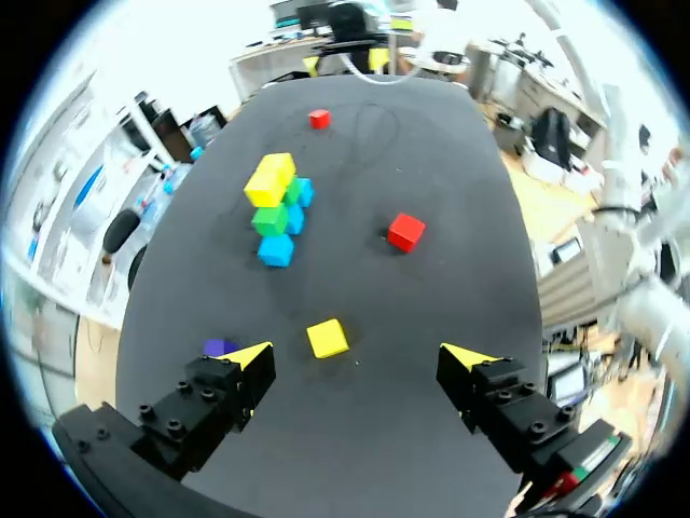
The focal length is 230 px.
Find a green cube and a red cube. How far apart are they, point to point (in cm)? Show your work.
Green cube: pixel (270, 220), depth ≈ 23.4 cm
Red cube: pixel (405, 231), depth ≈ 25.3 cm
Offset across the image ≈ 15.1 cm
Depth offset = 25.3 - 23.4 = 1.9 cm
Distance = √(offset across the image² + depth offset²) = √(15.1² + 1.9²) = 15.2 cm
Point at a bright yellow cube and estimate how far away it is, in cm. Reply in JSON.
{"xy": [278, 164], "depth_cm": 23.4}
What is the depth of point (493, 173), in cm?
32.8
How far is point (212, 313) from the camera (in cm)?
25.6
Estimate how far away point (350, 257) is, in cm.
27.7
